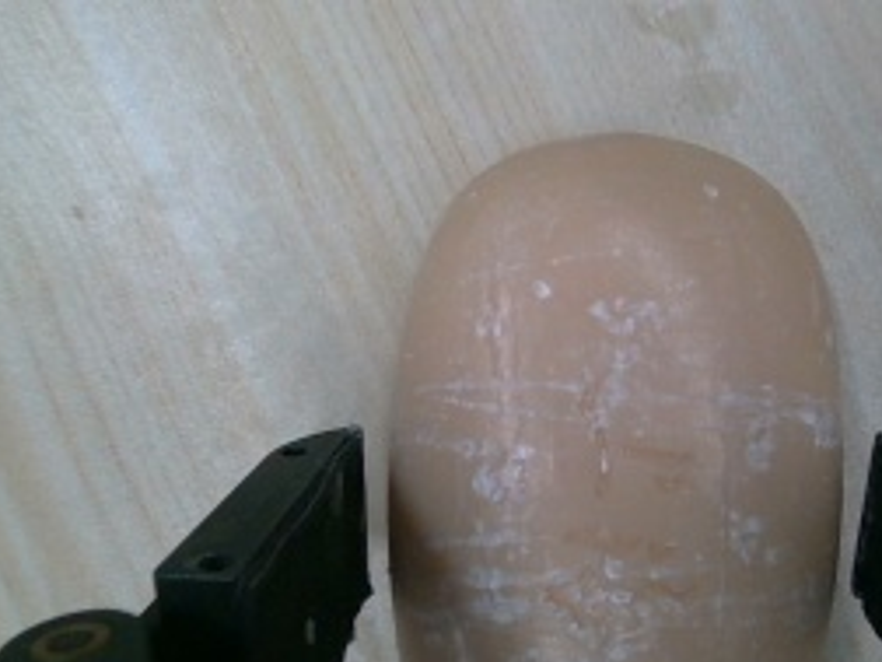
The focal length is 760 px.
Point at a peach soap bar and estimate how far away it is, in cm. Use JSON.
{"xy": [610, 474], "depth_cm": 7.6}
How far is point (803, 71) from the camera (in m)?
0.111
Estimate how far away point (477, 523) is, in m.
0.077
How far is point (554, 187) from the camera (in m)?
0.081
